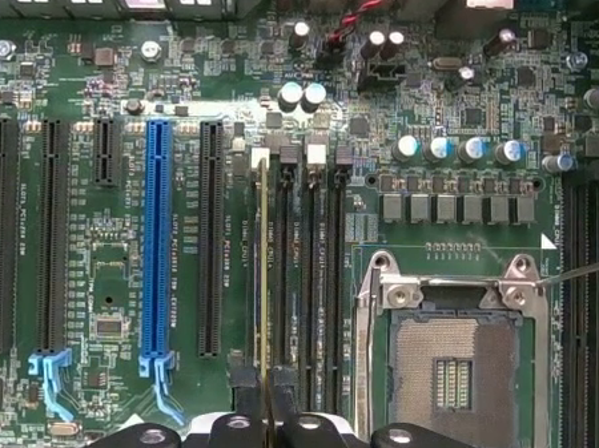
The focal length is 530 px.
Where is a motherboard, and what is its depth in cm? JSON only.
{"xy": [107, 71], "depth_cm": 20.9}
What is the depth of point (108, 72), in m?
0.209
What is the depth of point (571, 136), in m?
0.209
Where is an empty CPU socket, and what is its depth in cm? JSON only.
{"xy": [454, 364], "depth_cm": 20.4}
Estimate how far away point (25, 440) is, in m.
0.205
